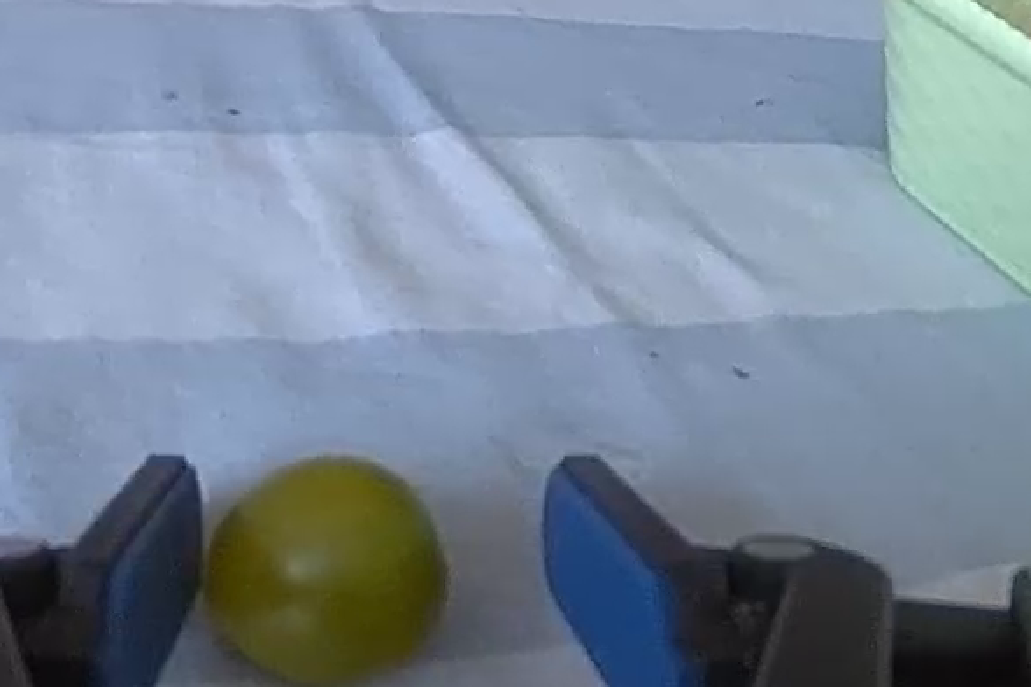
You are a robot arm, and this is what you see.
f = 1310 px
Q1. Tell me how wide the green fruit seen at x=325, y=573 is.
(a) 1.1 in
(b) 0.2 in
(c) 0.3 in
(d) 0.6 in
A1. a

